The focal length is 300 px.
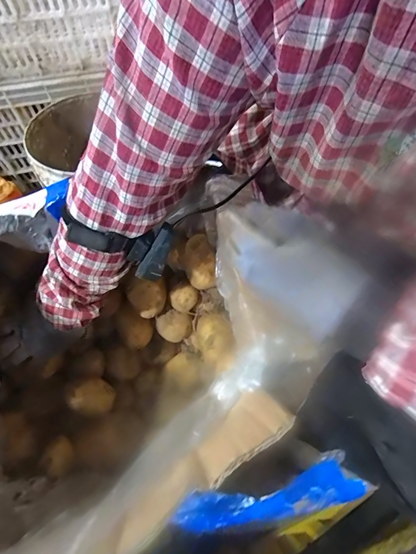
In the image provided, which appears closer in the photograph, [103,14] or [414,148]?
[414,148]

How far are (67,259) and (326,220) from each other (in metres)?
0.339

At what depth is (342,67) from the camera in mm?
189

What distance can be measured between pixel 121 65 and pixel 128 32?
2.0cm

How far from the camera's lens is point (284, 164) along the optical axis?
274 millimetres

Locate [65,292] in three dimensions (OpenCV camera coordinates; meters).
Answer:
(-0.171, 0.018, 0.362)

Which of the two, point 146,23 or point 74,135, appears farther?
point 74,135

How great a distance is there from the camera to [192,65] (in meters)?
0.198

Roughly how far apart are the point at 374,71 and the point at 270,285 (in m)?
0.153

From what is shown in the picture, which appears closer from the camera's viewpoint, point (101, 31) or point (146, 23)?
point (146, 23)

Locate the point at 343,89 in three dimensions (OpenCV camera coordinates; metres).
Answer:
(0.089, -0.123, 0.197)

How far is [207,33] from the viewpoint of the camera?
0.180 meters

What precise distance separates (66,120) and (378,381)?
0.727m

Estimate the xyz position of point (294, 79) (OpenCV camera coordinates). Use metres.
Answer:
(0.053, -0.123, 0.186)

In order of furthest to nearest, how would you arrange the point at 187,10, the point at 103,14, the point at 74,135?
the point at 74,135 > the point at 103,14 > the point at 187,10

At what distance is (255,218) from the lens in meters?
0.272

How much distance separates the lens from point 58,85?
2.065 ft

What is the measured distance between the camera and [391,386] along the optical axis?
0.201 metres

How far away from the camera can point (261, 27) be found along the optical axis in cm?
17.3

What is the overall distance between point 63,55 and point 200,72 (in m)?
0.594

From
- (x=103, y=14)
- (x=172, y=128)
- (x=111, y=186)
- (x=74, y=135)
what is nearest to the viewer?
(x=172, y=128)

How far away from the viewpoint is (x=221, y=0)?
0.541ft

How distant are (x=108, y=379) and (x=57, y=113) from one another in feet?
1.789
